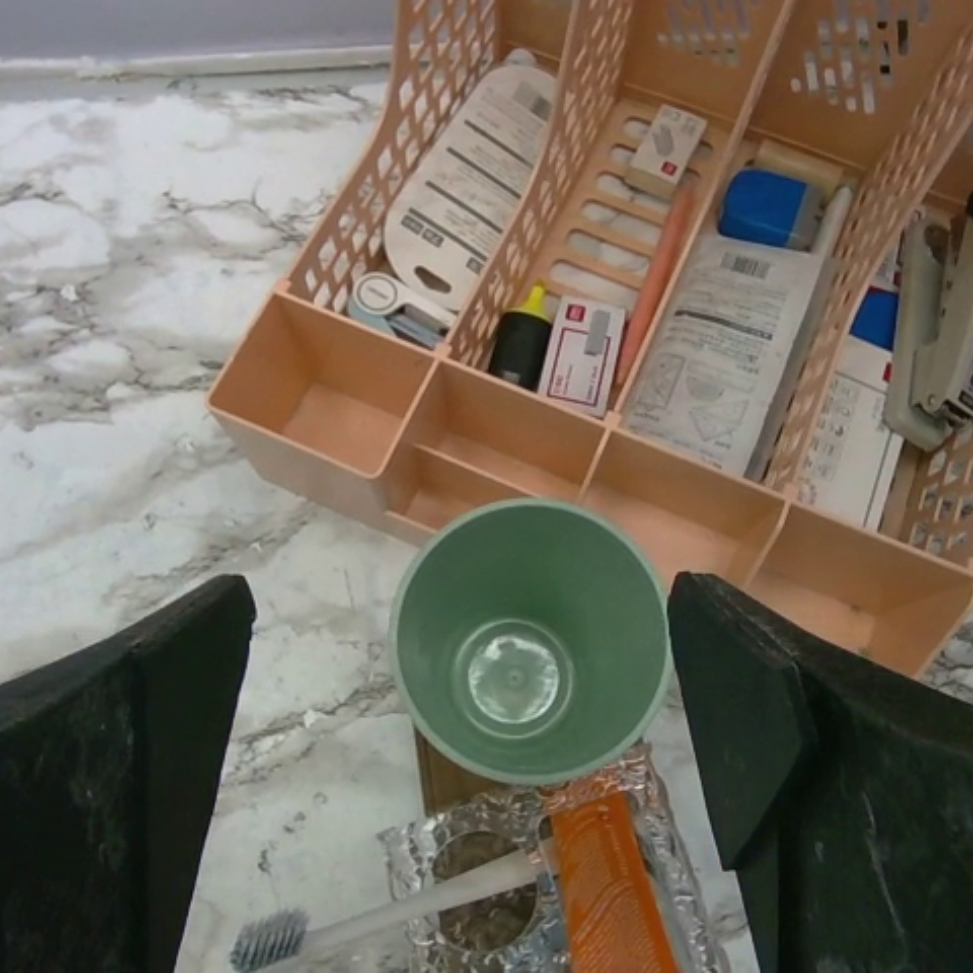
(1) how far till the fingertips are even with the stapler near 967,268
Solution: about 25.4cm
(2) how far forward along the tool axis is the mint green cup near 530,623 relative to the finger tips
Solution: about 10.5cm
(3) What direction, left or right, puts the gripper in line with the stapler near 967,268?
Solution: right
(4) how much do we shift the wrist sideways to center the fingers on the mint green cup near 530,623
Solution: right: 2.4cm
